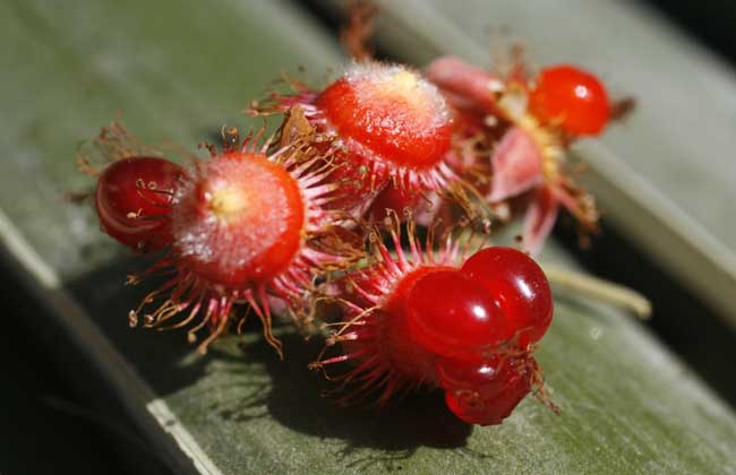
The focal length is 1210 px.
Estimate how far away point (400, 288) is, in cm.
5.3
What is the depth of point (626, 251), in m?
0.076
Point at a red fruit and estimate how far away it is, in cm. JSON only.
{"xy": [249, 239], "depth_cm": 5.0}
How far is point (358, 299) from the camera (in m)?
0.053
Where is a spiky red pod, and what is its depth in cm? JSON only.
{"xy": [443, 327], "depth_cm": 4.9}
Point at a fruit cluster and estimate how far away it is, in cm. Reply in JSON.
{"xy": [340, 203], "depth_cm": 5.4}
